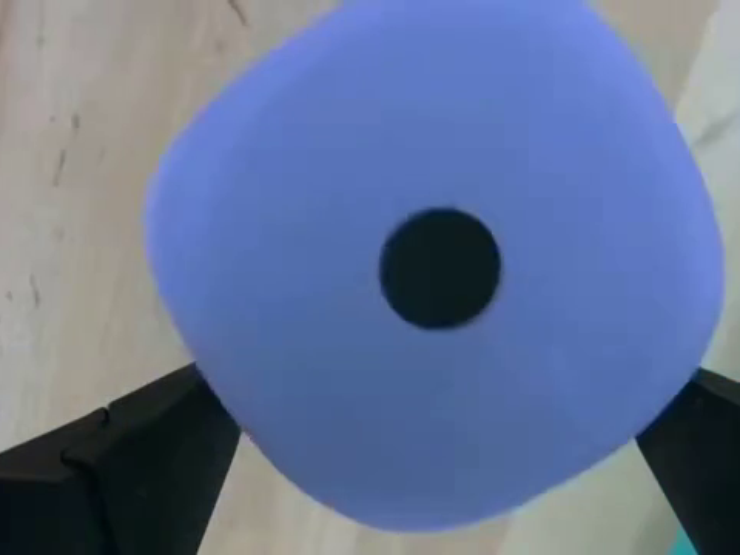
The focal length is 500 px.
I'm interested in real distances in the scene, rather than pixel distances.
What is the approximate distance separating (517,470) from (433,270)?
0.039m

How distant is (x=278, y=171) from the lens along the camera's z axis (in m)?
0.071

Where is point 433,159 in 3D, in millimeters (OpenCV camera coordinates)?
(9, -17, 70)

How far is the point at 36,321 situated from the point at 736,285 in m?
0.215

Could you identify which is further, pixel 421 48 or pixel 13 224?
pixel 13 224

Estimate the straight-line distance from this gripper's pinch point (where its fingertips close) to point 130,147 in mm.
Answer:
104

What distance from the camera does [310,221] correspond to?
0.073 meters

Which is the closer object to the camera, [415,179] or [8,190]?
[415,179]

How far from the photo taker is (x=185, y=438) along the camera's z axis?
79 mm

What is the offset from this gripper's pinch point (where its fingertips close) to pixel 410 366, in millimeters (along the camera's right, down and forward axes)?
(-7, -5, -30)

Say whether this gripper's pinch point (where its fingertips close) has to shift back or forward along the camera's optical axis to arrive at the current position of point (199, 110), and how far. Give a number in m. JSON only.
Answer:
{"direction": "forward", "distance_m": 0.032}

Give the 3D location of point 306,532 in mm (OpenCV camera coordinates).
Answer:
(-21, 83, 161)

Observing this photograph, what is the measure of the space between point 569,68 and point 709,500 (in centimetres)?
7.1

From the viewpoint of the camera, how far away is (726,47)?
14.4 cm

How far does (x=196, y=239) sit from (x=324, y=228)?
0.062 ft

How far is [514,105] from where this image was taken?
2.69 inches

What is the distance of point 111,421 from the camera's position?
0.070 meters

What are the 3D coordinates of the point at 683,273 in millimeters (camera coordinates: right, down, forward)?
(48, -1, 74)

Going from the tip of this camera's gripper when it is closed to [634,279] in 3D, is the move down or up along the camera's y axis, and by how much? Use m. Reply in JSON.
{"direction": "up", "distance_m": 0.019}

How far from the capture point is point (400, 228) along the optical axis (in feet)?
0.239

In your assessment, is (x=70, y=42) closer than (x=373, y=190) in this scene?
No

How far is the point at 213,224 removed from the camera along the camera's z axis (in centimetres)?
7.3

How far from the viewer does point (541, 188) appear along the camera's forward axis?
71 mm

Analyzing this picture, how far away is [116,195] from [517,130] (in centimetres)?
11.9

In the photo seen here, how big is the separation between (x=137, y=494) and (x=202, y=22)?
123 mm
